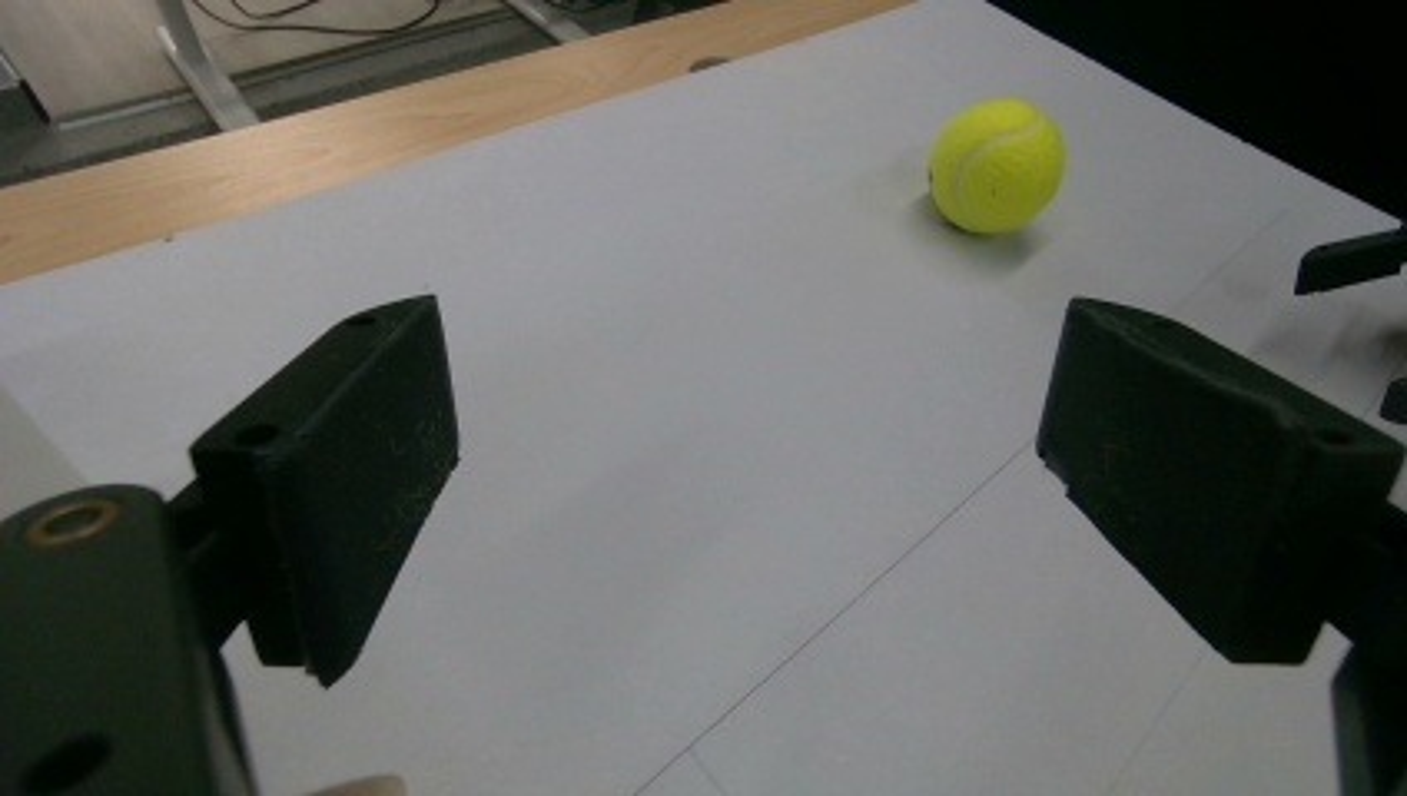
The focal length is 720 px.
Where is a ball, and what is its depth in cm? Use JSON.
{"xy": [997, 160], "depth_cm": 34.5}
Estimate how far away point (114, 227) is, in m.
0.344
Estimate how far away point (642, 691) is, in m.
0.222
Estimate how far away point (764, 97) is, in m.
0.453
